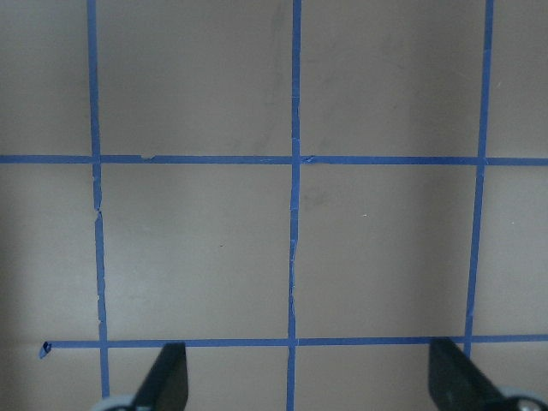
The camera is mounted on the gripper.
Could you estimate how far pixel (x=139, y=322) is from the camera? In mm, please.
about 514 millimetres
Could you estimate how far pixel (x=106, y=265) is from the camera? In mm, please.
about 503 millimetres
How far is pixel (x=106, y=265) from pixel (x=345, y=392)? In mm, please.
about 359 millimetres
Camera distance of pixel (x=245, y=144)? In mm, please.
about 491 millimetres
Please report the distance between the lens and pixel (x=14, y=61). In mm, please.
about 467 millimetres
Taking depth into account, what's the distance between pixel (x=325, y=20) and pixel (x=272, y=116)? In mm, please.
about 130 millimetres
